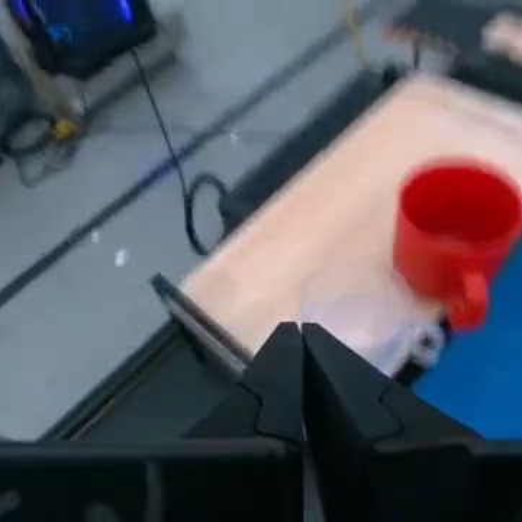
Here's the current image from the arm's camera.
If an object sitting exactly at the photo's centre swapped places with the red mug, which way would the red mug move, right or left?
Left
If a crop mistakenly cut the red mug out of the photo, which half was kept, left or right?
Left
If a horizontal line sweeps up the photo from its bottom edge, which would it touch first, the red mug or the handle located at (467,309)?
The handle
